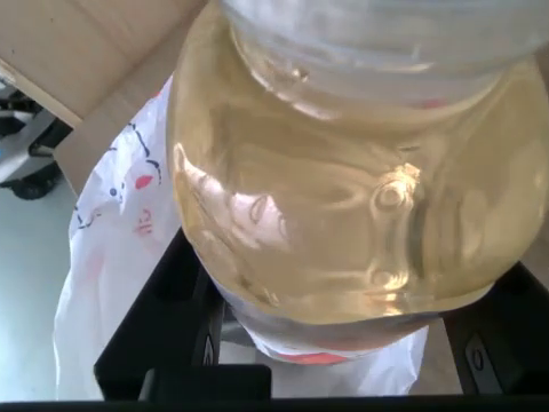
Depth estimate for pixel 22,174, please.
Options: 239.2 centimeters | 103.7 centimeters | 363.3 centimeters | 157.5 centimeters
157.5 centimeters

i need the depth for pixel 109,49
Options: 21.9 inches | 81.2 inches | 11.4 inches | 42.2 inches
21.9 inches

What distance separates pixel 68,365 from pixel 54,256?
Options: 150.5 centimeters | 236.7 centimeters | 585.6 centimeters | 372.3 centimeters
150.5 centimeters

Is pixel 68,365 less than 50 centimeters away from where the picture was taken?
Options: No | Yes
Yes

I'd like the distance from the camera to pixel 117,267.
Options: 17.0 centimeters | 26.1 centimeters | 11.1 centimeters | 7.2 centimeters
26.1 centimeters

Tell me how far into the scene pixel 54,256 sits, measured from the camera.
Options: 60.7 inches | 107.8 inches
60.7 inches

